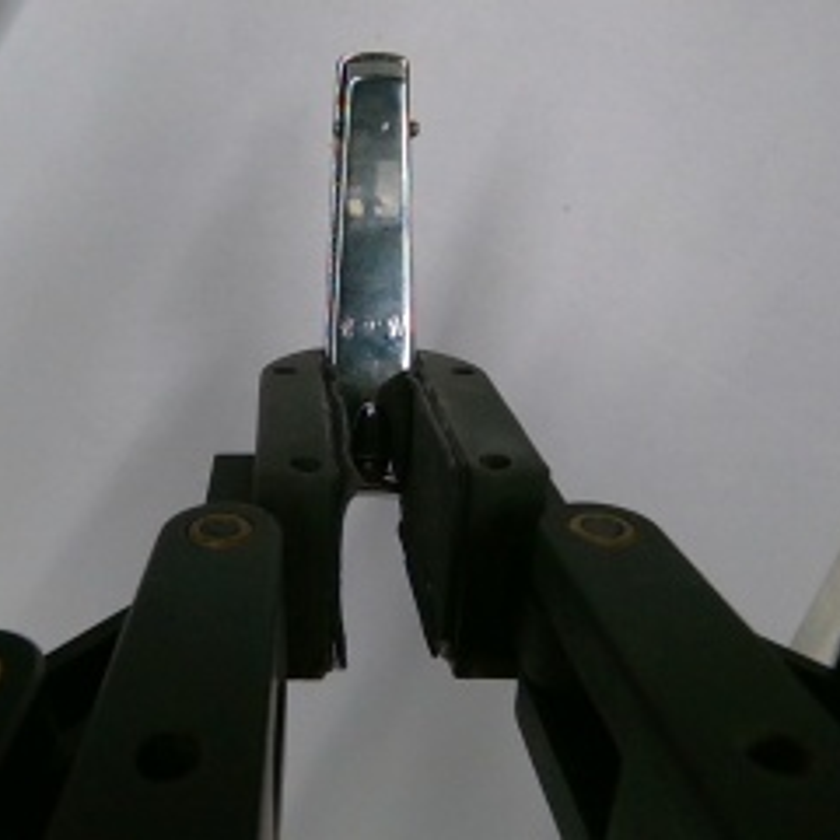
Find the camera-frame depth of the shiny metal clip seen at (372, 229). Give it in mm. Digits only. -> 93
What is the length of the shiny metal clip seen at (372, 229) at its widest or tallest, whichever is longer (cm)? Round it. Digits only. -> 4
